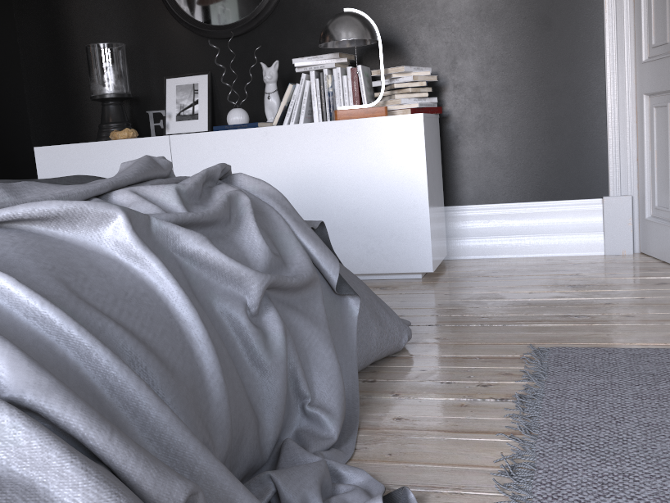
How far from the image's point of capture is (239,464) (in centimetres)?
159

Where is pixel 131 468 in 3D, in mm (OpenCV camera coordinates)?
(-290, 309, 1043)

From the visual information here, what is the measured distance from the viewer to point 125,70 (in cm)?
471

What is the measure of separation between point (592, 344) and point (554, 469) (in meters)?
1.01

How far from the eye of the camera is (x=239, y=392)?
1.61m

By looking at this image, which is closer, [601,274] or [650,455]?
[650,455]

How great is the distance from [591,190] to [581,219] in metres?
0.18

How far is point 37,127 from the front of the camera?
5171 mm

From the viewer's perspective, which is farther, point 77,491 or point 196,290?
point 196,290

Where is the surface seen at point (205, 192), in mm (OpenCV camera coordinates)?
(-394, -178, 2208)

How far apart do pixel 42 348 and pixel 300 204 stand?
2895 mm

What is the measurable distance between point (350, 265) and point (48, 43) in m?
2.77

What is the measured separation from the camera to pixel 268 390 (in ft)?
5.76

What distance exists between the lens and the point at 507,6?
4148mm

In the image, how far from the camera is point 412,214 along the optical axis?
3846 mm

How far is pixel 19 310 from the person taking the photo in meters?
1.18

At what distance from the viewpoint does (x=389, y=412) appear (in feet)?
6.86

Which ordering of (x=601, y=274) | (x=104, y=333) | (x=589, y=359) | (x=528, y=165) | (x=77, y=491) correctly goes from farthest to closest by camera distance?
(x=528, y=165), (x=601, y=274), (x=589, y=359), (x=104, y=333), (x=77, y=491)

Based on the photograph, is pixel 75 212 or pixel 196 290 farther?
pixel 196 290

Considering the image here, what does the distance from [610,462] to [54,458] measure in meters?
1.24

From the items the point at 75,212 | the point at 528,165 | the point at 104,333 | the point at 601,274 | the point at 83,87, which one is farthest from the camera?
the point at 83,87

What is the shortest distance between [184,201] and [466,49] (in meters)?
2.73

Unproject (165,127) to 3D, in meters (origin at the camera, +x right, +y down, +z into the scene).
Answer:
(-1.12, -0.82, 4.78)
